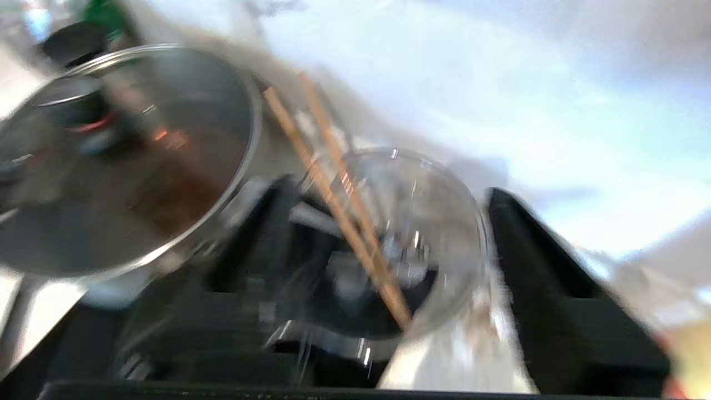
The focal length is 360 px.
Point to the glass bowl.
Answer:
[444, 233]

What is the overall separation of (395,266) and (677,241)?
0.23 metres

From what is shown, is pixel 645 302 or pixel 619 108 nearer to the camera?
pixel 619 108

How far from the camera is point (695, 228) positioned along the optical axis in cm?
27.1

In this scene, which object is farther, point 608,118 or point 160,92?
point 160,92

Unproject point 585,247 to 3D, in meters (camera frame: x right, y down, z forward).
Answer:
(0.215, 0.040, 0.339)

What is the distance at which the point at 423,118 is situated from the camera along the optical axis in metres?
0.33

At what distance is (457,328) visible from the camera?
32.4 centimetres

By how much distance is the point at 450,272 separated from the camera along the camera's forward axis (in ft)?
1.11

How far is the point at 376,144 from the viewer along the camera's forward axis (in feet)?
1.28

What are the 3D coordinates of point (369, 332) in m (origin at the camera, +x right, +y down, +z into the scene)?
(0.009, 0.112, 0.318)

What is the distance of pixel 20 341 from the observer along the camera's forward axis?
36.1cm

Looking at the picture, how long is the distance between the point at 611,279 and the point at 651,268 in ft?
0.10

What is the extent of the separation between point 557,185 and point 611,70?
0.353 ft

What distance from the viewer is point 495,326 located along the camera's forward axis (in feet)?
1.06

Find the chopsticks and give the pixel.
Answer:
[334, 202]

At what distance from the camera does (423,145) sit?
353 millimetres

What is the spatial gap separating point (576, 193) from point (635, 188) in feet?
0.13

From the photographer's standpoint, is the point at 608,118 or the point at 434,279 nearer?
the point at 608,118
